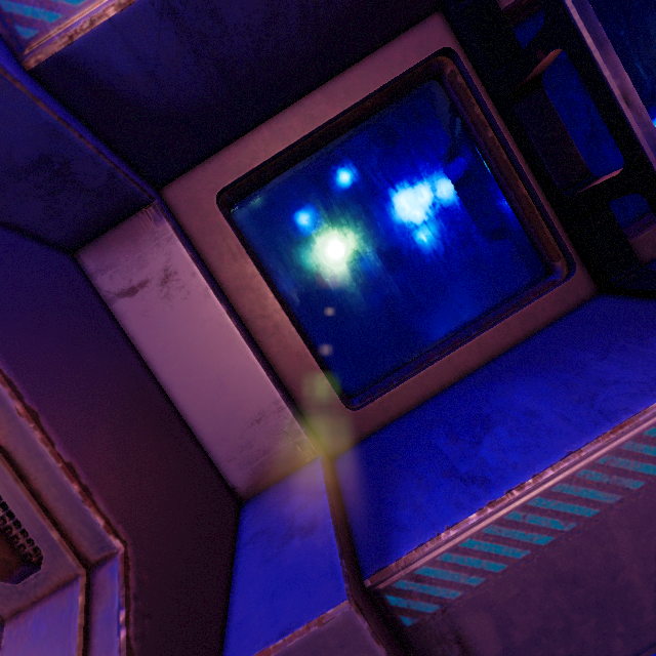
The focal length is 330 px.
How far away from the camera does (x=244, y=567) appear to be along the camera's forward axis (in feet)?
3.53

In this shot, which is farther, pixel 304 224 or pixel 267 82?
pixel 304 224

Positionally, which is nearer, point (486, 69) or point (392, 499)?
point (392, 499)

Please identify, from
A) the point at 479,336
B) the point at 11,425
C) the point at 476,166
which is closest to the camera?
the point at 11,425

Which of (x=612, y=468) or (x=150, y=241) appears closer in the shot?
(x=612, y=468)

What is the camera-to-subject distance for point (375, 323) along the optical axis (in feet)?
5.32

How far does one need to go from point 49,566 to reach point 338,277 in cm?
136

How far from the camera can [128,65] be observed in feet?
3.16

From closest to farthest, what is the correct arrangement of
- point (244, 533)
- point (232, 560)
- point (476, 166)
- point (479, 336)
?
point (232, 560), point (244, 533), point (479, 336), point (476, 166)

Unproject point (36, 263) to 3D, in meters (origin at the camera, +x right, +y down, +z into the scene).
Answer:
(-0.96, -0.21, 1.07)

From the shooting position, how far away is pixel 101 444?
91cm

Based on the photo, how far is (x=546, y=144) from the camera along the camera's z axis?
4.39 ft

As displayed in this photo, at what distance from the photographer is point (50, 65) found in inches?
34.4

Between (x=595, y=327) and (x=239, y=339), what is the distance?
4.65 feet

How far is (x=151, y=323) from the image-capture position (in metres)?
1.31

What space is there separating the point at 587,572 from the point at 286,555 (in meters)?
0.90

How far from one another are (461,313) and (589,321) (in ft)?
1.64

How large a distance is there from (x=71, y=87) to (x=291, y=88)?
2.46ft

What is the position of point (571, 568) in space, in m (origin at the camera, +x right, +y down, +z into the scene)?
(0.71, 0.71, 0.96)

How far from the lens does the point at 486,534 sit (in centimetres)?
95

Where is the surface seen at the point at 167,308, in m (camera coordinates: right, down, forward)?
(-0.64, -0.08, 1.30)

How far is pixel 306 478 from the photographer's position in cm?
128

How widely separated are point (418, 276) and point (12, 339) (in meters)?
1.50
